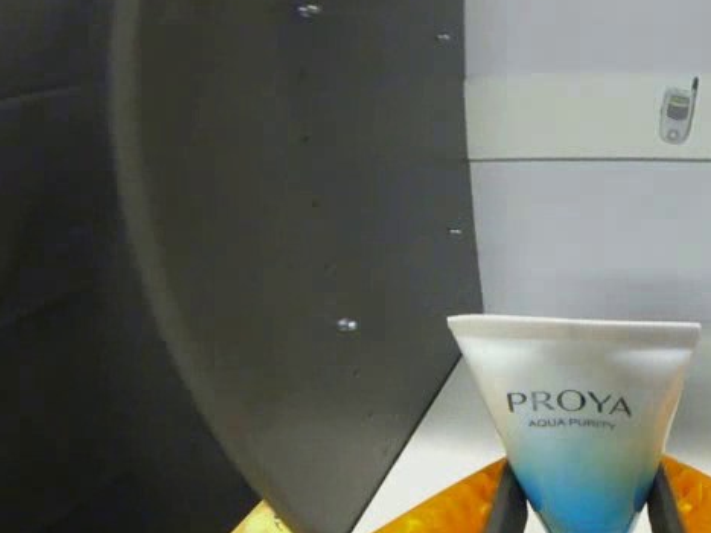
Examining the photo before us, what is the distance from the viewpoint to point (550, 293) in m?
0.369

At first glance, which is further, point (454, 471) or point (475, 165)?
point (475, 165)

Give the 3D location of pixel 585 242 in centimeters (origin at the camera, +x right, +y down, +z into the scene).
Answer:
(17.2, -2.0, 33.8)

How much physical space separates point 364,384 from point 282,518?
9.8 cm

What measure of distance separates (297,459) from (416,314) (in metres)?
0.137

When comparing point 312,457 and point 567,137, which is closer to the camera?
point 312,457

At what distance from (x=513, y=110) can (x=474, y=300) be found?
0.569 feet

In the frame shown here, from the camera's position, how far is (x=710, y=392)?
0.232 m

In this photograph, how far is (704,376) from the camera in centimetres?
24.6

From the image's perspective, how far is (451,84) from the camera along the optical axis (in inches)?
12.75

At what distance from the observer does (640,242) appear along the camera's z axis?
1.034 feet

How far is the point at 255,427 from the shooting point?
0.193 metres

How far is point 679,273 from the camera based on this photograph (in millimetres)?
307

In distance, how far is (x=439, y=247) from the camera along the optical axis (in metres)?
0.332

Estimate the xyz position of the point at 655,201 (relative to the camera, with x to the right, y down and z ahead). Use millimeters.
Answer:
(210, -53, 297)

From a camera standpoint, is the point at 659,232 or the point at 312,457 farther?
the point at 659,232

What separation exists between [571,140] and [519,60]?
0.263 feet

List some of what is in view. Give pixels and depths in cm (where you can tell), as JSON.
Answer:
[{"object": "mobile phone", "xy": [678, 113], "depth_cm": 26.6}, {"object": "open cabinet", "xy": [290, 186]}]
